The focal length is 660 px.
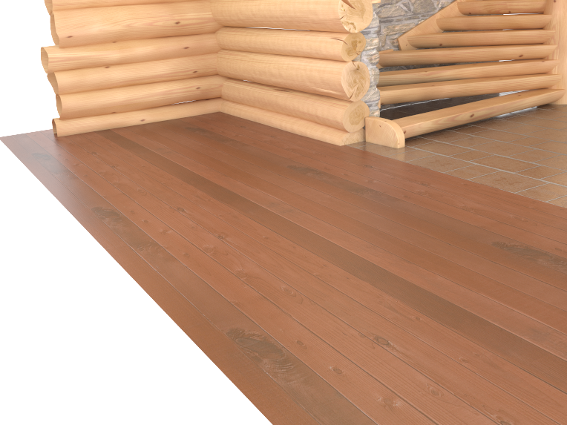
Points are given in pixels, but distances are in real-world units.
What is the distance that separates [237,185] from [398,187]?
145 centimetres

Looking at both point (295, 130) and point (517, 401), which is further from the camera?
point (295, 130)

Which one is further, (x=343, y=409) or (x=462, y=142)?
(x=462, y=142)

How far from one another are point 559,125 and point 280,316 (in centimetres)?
520

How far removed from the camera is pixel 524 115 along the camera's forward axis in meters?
8.08

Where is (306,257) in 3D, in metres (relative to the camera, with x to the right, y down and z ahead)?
(0.15, 0.30, 4.31)

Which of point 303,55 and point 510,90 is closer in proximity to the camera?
point 303,55

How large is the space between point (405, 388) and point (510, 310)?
3.06 feet

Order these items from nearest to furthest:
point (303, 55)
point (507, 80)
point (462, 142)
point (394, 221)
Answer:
point (394, 221) < point (462, 142) < point (303, 55) < point (507, 80)

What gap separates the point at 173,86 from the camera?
9256 millimetres

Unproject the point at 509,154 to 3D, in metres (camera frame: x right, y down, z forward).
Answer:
(2.19, -0.56, 6.40)

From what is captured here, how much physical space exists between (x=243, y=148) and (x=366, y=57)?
1662mm

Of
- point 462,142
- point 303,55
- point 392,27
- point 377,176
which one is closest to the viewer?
point 377,176

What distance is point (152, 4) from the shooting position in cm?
892

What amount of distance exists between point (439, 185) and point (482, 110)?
2.46 m

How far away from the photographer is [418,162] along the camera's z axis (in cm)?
633

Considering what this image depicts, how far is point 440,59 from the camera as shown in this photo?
8.54 m

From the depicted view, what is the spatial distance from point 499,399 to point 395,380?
17.6 inches

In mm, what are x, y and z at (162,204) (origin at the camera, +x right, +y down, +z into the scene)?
(-1032, -69, 5608)

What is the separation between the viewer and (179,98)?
934cm

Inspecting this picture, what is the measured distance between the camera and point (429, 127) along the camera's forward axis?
23.8 ft

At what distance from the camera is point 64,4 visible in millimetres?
8331

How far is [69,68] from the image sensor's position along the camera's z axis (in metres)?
8.56
